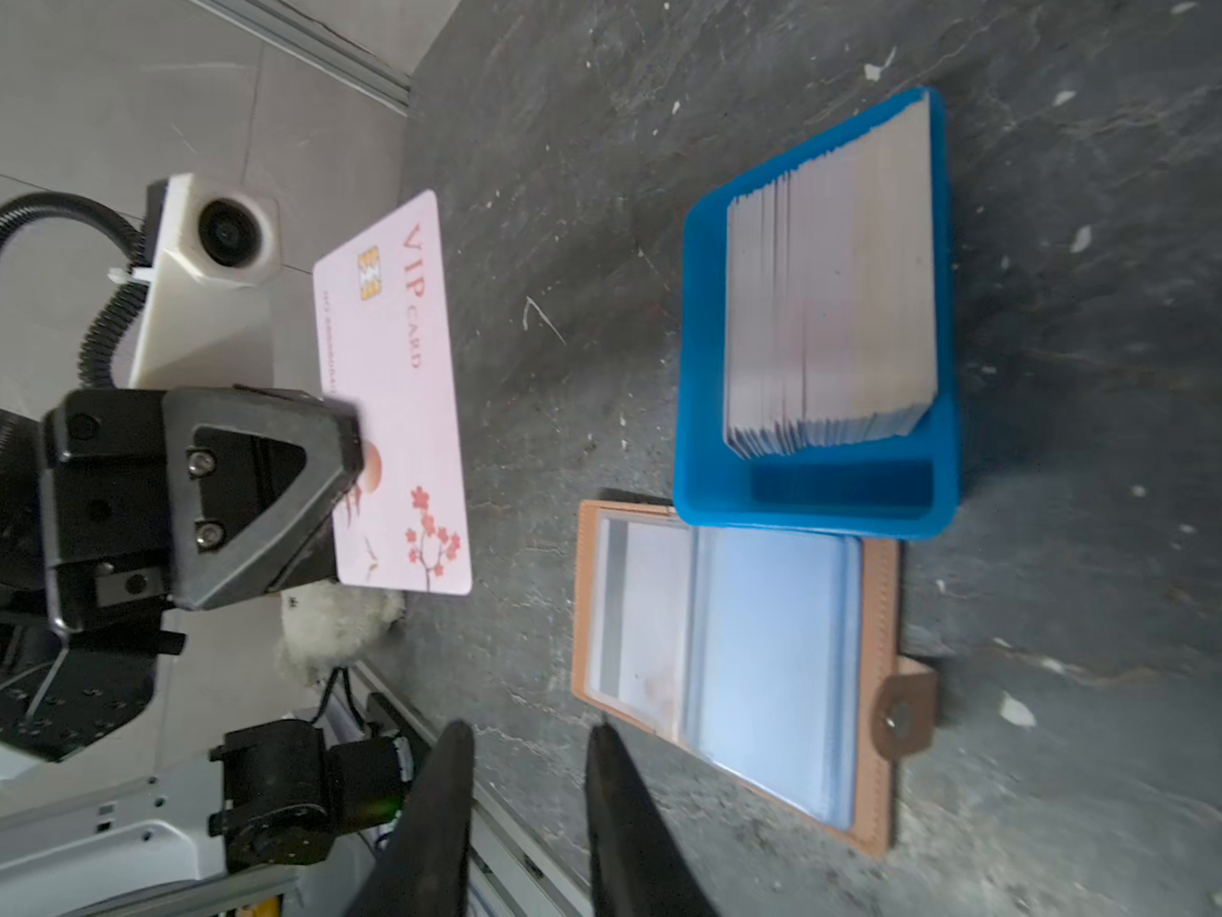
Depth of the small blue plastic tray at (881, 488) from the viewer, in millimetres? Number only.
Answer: 198
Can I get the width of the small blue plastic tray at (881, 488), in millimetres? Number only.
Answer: 97
